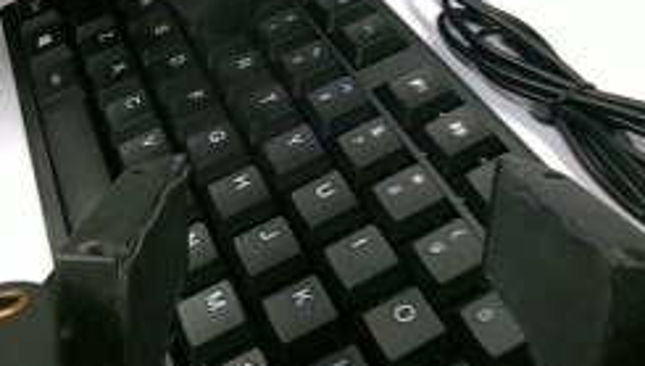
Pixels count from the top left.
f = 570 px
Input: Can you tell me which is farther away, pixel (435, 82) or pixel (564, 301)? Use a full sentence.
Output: Measured from the camera, the farther of pixel (435, 82) and pixel (564, 301) is pixel (435, 82).
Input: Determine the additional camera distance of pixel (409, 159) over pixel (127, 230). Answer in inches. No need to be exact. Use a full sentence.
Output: The depth gap between pixel (127, 230) and the farther pixel (409, 159) is 3 inches.
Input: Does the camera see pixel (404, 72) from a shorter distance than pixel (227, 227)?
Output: Nope.
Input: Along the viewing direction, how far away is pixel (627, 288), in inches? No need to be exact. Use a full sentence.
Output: Measured from the camera, pixel (627, 288) is 3 inches away.
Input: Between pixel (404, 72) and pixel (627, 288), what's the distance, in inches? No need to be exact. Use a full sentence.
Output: The estimated distance from pixel (627, 288) to pixel (404, 72) is 5 inches.
